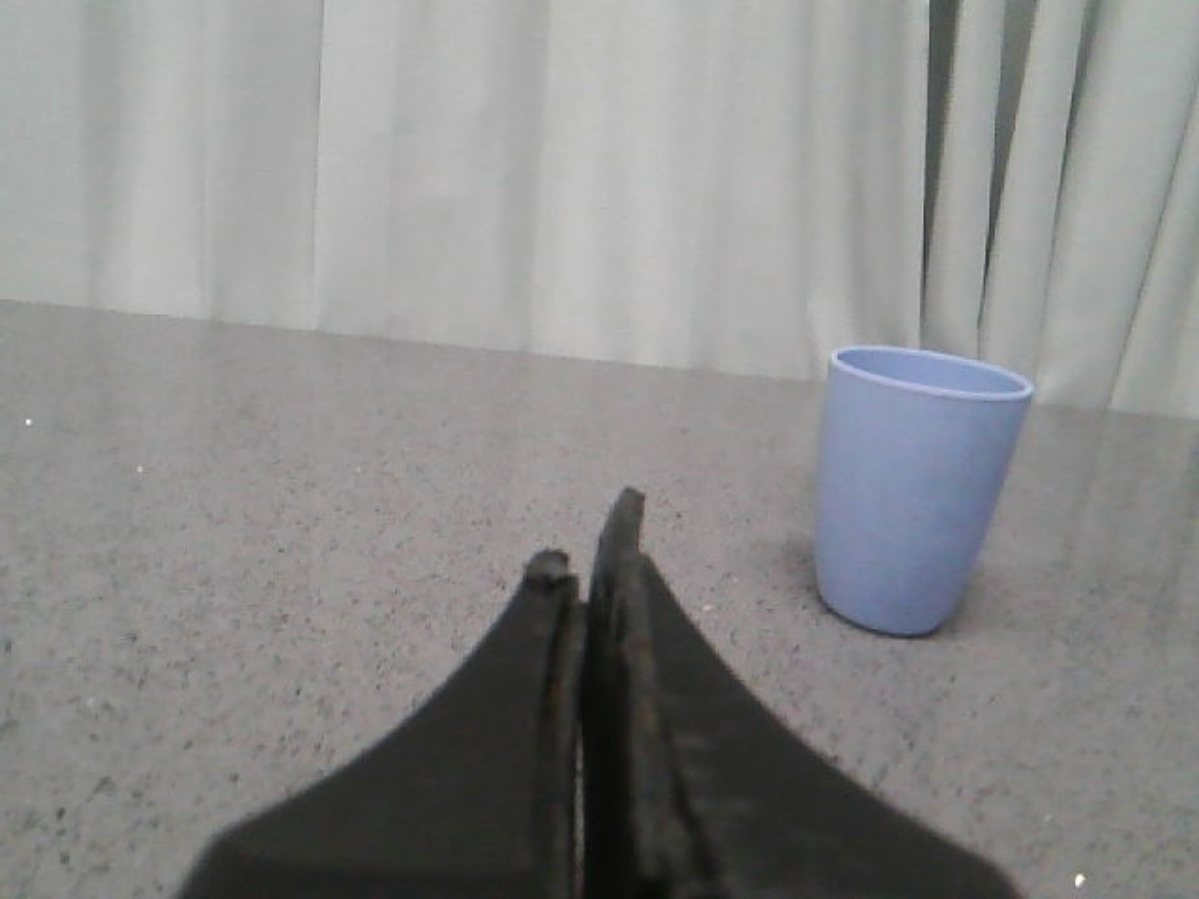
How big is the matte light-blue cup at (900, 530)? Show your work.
Physical size ~ 12.3 cm
Endpoints: (881, 629), (936, 352)
Size in the image = sqrt((936 - 881)**2 + (629 - 352)**2) = 282 px
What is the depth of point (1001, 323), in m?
0.797
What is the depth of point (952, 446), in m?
0.344
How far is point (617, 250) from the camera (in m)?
0.775
